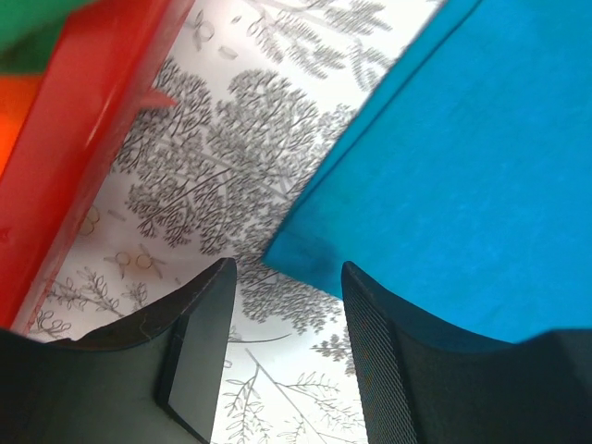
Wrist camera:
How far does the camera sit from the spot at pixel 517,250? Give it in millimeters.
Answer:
Estimated at 163 mm.
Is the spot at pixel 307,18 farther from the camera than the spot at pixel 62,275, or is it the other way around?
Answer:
The spot at pixel 62,275 is the farther one.
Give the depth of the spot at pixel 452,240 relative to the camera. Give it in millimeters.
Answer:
160 mm from the camera.
